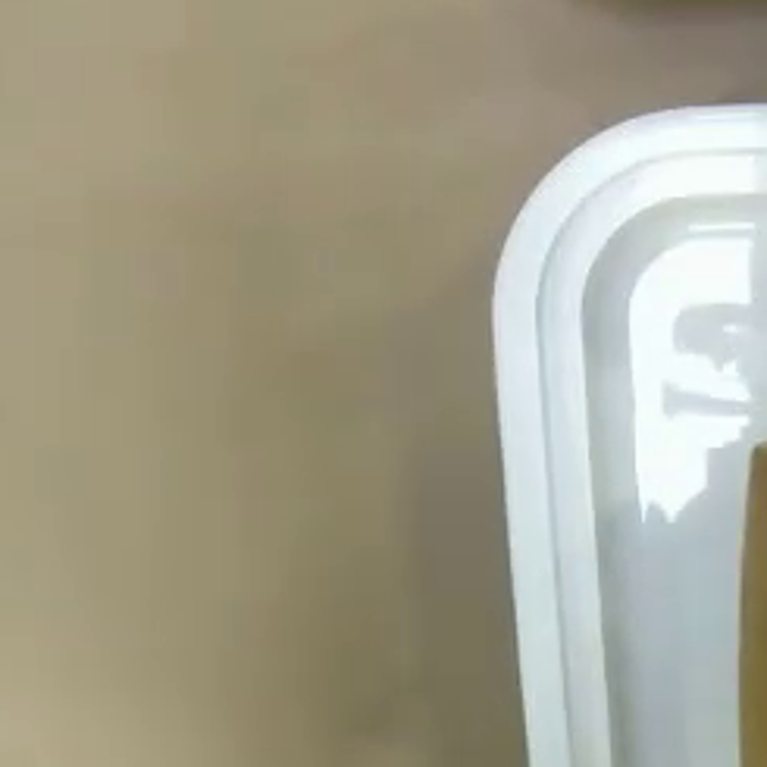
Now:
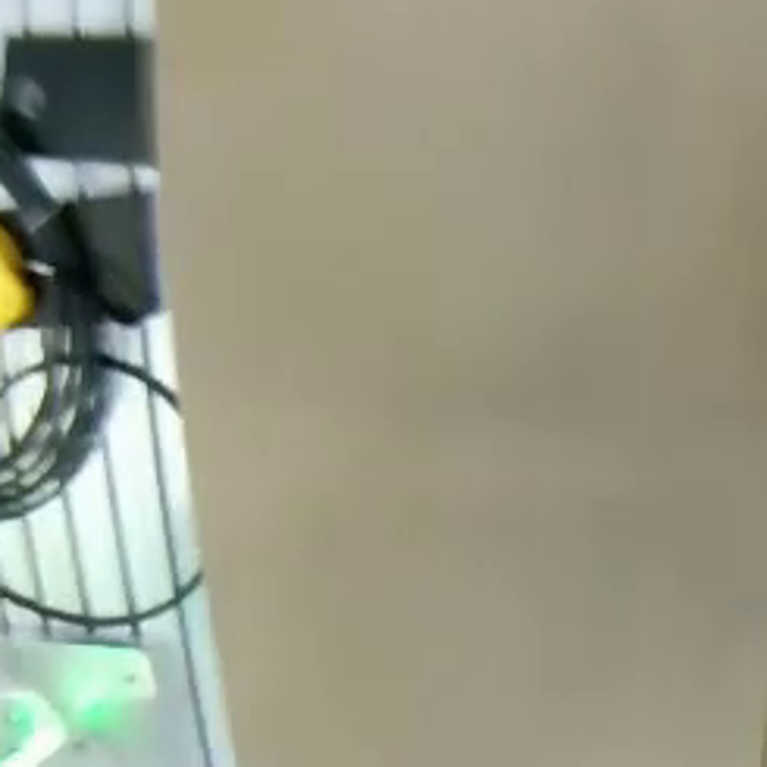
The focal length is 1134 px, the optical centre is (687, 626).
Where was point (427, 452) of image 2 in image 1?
[1, 669]
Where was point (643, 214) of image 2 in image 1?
[150, 391]
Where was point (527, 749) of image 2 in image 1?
out of view
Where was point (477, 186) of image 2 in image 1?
[7, 382]
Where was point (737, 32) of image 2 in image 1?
[220, 173]
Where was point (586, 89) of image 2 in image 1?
[89, 263]
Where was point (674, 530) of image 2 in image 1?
[234, 746]
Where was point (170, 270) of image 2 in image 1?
out of view
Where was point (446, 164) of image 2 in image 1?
out of view
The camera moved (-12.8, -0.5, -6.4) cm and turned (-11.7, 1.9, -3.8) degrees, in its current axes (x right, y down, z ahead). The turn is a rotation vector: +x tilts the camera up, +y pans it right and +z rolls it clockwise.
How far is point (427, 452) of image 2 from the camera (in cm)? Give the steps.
Match in image 1: (1, 669)
Lens distortion: too large to triangulate
Depth ~ 34.3 cm
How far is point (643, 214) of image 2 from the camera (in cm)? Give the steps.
Match in image 1: (150, 391)
Lens distortion: too large to triangulate
Depth ~ 30.6 cm
